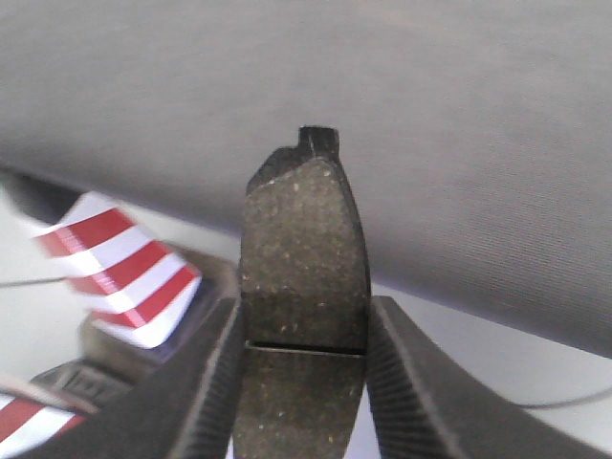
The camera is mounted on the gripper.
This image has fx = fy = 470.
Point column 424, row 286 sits 37 cm from the camera.
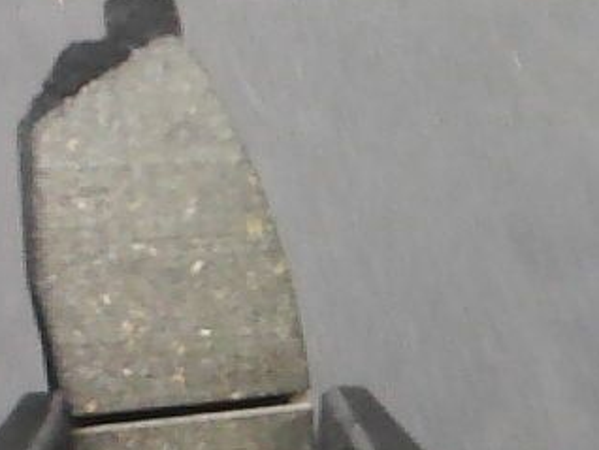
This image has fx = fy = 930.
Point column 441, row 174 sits 33 cm from the camera.
